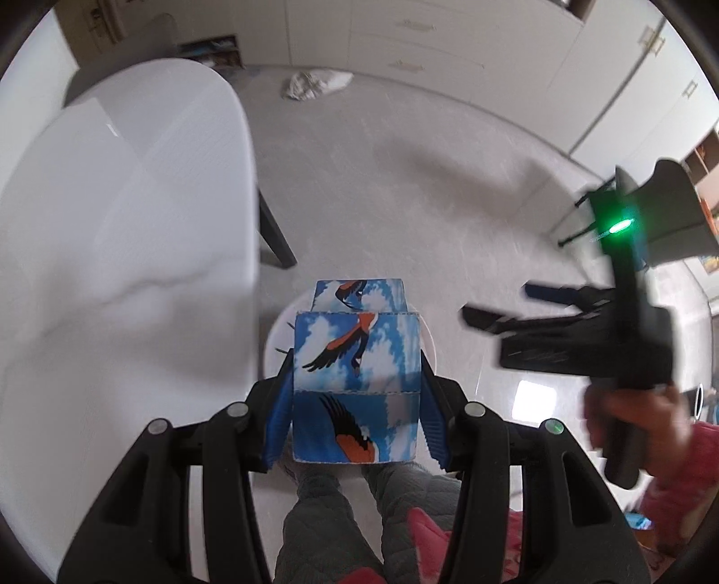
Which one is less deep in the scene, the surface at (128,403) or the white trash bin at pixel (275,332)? The surface at (128,403)
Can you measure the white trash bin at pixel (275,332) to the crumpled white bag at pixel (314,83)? About 147 centimeters
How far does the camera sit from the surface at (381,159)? About 113 centimeters
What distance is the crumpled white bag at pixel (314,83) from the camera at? About 121 centimeters
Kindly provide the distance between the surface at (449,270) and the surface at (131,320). About 98 centimeters
